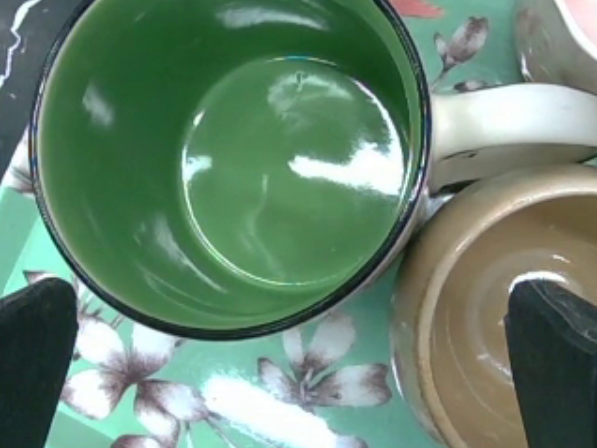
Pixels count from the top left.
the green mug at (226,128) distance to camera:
0.282 metres
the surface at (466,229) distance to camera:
0.192 metres
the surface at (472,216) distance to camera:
0.194 metres
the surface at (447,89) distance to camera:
0.280 metres
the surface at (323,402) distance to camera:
0.284 metres
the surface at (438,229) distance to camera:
0.205 metres
